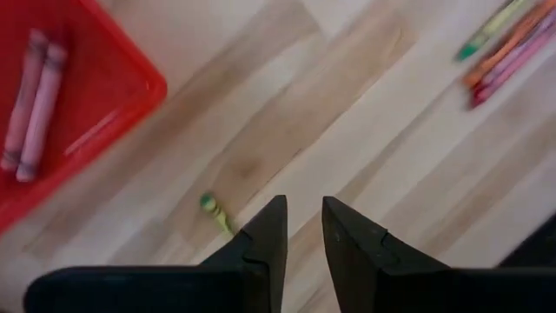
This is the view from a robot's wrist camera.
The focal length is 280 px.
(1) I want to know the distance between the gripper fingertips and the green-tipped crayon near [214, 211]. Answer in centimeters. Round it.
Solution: 11 cm
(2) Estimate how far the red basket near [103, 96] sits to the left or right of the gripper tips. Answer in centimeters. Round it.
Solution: 11 cm to the left
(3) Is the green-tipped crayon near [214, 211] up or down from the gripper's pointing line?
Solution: down
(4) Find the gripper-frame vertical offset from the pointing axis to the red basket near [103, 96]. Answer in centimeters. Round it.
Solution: 3 cm up
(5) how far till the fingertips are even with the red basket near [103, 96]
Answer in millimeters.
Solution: 68 mm
